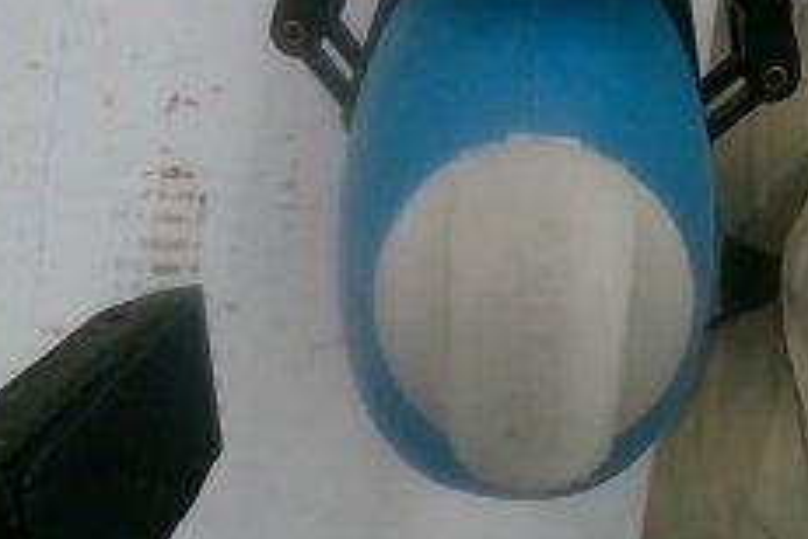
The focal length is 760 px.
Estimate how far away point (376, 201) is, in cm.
9.7
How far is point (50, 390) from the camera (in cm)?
7.1
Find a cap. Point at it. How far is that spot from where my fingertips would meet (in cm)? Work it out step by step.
Where the fingertips would meet: at (534, 320), depth ≈ 11.4 cm
Cap: at (533, 313), depth ≈ 7.4 cm
Ahead = object depth − fingertip depth = 7.4 − 11.4 = -4.0 cm
Right of the fingertips ≈ -0.3 cm
Down from the fingertips ≈ -0.3 cm
Straight-line distance = √(ahead² + right² + down²) = √((-4.0)² + (-0.3)² + (-0.3)²) = 4.0 cm
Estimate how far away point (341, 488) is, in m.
0.365
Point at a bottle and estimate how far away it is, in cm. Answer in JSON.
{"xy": [522, 75], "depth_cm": 9.4}
